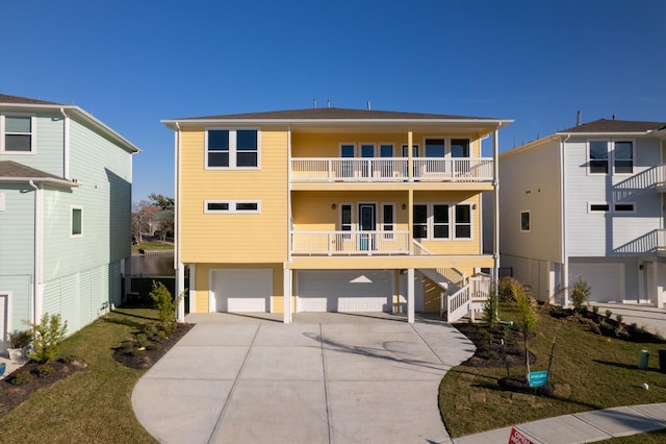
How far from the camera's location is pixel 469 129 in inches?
585

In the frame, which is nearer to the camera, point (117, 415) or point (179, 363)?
point (117, 415)

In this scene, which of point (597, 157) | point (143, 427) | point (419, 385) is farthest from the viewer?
point (597, 157)

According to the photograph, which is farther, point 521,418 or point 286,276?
point 286,276

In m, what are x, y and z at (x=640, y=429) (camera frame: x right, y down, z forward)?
(5.36, 3.62, 6.46)

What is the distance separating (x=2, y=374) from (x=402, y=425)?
30.6 ft

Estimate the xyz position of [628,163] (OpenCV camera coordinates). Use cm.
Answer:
(1332, -265, 1672)

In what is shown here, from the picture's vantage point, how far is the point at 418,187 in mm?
14000

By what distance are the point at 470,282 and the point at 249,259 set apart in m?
8.48

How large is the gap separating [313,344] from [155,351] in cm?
451

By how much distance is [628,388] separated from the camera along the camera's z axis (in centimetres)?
822

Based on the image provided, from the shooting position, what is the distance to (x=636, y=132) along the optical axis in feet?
53.8

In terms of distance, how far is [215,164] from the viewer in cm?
1384

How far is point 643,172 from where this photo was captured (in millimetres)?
16578

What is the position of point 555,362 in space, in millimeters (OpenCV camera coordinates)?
(5901, 3717, 9836)

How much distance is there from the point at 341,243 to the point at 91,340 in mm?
9013

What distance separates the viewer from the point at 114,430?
6.47 meters

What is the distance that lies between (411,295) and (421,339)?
2.22 meters

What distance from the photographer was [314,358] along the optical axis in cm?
1022

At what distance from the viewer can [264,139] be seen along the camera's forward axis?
1382 cm

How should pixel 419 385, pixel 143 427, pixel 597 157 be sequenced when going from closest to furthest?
pixel 143 427
pixel 419 385
pixel 597 157

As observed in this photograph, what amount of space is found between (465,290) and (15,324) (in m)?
14.5
